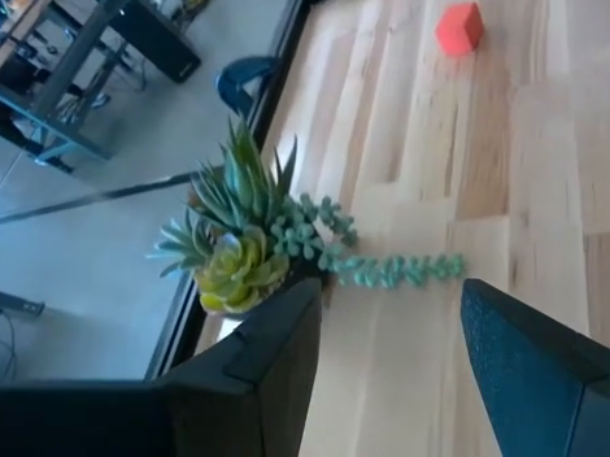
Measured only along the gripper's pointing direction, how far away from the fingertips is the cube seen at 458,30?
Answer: About 313 mm.
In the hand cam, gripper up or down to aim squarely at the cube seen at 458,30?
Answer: Up.
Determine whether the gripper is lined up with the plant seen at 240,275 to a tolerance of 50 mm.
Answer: No.
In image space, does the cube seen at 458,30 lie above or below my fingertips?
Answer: Above.
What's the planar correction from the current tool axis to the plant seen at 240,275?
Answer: Left 90 mm; down 72 mm.
